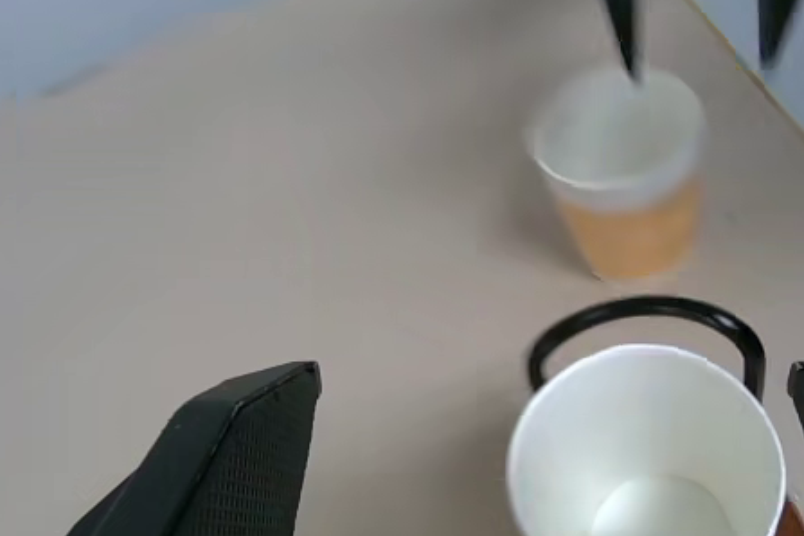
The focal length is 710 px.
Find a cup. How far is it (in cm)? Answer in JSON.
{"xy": [614, 141], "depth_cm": 32.2}
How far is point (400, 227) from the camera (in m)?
0.413
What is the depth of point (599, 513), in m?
0.291
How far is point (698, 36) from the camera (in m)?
0.431
